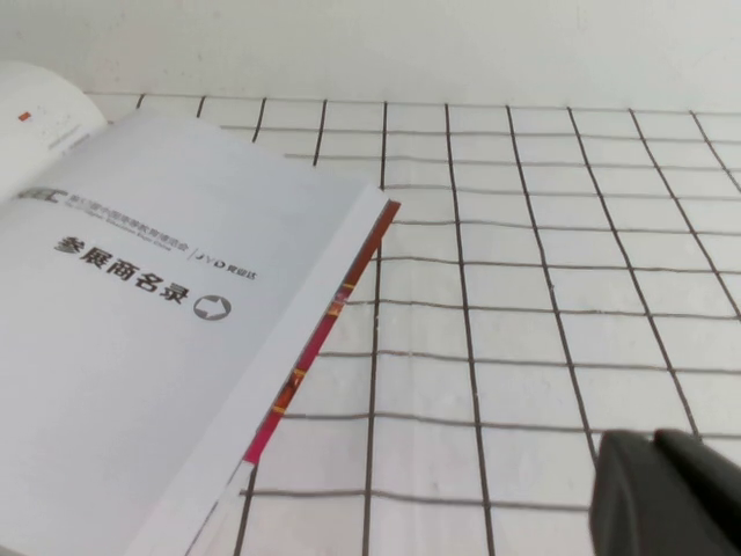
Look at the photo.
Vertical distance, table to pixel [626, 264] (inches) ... 0.0
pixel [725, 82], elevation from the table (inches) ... 1.0
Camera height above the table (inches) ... 9.7
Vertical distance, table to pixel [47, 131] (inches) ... 0.7
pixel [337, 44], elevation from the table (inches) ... 1.7
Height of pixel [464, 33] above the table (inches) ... 2.2
